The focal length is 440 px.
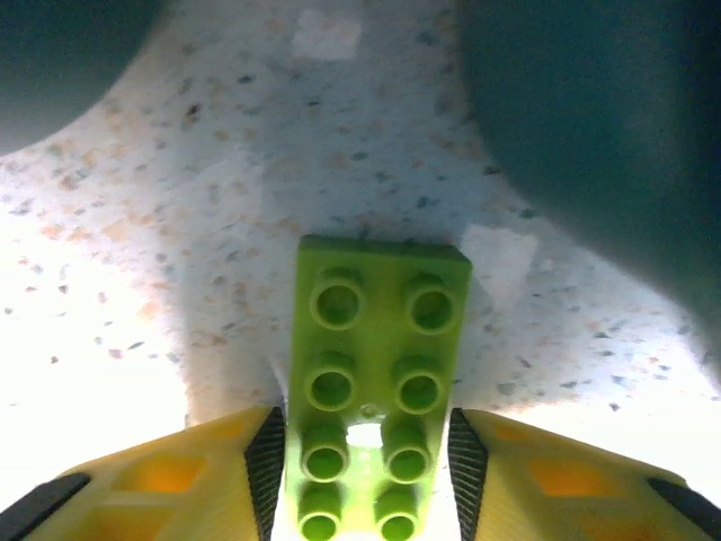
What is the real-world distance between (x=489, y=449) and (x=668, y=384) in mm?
60

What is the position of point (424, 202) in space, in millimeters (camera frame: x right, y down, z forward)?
(12, -13, 83)

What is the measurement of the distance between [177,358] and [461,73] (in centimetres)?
7.7

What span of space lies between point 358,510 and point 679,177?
9.2 centimetres

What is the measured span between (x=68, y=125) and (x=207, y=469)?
62mm

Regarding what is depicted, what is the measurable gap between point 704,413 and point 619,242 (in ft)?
0.17

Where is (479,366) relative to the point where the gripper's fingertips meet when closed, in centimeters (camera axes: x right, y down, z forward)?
(2.4, -1.3, 0.2)

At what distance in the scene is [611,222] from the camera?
8.5cm

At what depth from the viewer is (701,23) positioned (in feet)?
0.24

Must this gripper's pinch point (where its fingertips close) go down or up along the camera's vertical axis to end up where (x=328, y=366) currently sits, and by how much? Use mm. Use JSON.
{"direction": "up", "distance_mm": 17}

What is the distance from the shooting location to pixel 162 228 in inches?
3.18

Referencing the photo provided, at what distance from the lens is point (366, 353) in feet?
0.27

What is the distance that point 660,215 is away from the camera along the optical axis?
3.33 inches

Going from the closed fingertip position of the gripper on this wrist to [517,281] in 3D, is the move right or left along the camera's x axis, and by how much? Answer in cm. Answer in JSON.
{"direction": "right", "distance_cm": 3.1}

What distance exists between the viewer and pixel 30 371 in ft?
0.28

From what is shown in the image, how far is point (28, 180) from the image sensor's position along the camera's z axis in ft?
0.25

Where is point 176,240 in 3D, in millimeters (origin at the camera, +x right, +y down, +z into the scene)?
(-34, -5, 82)

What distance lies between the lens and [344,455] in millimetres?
84

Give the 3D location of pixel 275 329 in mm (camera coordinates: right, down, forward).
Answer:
(-17, 12, 88)

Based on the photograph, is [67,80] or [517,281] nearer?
[67,80]

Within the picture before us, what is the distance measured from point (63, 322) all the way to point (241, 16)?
66 millimetres

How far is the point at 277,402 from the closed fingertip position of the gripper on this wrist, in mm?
20

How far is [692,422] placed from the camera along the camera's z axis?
10.4cm
